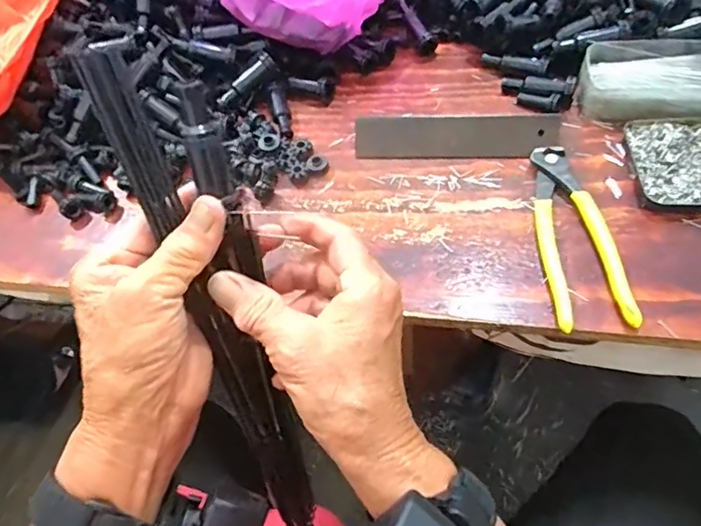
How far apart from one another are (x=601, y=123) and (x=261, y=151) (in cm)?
30.5

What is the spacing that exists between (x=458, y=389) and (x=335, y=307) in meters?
0.85

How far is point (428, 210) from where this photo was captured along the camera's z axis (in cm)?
44.5

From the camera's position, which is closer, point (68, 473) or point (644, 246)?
point (68, 473)

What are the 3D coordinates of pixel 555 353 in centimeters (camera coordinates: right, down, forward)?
(17.2, 7.6, 44.4)

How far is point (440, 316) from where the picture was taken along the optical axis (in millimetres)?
392

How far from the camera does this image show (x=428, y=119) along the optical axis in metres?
0.47

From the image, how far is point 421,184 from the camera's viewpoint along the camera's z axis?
18.12 inches

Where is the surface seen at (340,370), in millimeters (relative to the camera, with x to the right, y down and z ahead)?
(-4, 50, 252)

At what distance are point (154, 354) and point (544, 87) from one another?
0.41m

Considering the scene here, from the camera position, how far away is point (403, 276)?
41.2cm

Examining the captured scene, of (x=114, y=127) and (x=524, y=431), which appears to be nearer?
(x=114, y=127)

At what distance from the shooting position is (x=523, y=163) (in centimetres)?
45.6

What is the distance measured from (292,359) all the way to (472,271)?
0.20 m

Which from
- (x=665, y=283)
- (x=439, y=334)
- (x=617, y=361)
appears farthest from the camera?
(x=439, y=334)

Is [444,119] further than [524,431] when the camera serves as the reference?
No

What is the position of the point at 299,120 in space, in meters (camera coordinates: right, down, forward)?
(-0.049, -0.138, 0.520)

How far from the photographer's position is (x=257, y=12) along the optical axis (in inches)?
19.95

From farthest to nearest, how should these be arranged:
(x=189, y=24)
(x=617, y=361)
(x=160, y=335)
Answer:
(x=189, y=24) → (x=617, y=361) → (x=160, y=335)

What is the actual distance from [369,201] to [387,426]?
242 mm

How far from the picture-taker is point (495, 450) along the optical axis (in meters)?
1.00

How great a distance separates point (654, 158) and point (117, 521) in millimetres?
450

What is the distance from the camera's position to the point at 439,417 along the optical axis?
41.70 inches
